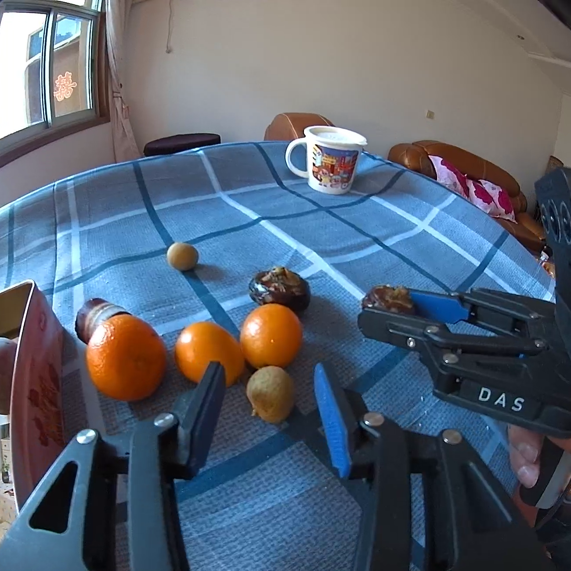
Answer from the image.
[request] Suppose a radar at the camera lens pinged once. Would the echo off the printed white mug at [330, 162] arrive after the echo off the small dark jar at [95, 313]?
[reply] yes
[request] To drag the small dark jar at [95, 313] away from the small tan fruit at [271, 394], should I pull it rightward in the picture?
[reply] no
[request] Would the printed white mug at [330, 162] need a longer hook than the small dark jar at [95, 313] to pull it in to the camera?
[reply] yes
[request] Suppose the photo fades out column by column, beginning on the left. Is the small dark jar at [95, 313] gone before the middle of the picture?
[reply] yes
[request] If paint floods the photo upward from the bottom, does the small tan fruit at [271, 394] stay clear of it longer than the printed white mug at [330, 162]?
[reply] no
